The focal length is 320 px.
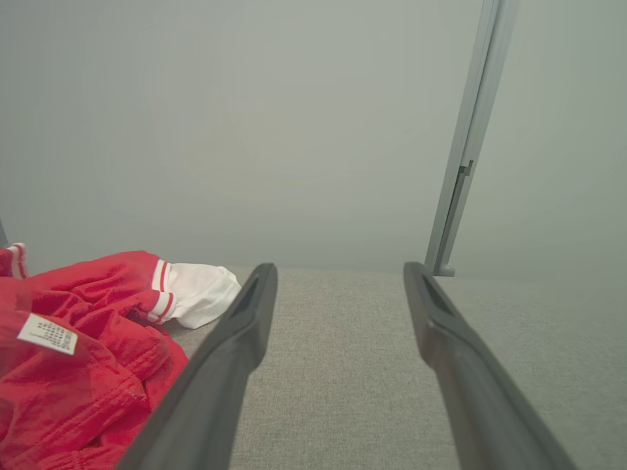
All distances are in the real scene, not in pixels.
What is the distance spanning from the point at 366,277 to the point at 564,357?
0.24m

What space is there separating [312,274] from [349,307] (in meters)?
0.11

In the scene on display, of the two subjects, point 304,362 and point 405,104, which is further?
point 405,104

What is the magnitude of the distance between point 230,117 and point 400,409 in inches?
22.95

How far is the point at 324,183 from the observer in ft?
2.23

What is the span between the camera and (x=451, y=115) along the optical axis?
2.047ft

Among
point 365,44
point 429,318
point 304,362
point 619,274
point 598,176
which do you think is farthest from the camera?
point 619,274

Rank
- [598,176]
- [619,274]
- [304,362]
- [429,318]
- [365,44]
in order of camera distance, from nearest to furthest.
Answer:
1. [429,318]
2. [304,362]
3. [365,44]
4. [598,176]
5. [619,274]

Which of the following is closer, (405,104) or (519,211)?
(405,104)

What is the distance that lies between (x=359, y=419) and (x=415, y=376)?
6.6 centimetres

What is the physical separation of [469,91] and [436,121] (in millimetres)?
85

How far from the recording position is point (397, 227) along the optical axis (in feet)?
2.35

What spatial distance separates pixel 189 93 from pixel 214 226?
263mm

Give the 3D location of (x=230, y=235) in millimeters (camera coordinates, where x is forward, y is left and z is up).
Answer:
(729, 181, -3)

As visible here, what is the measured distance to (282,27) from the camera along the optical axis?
57.8cm

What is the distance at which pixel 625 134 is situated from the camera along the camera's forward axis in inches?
24.48

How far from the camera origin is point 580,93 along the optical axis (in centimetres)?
60.0

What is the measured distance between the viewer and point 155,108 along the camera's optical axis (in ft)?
2.08

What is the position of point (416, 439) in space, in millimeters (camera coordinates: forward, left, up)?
(210, -71, -143)

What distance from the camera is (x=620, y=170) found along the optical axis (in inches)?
25.65

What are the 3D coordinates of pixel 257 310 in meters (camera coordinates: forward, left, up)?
(0.085, 0.014, -0.020)

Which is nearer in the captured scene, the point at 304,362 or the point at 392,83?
the point at 304,362

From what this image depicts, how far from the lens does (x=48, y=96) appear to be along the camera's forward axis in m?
0.63
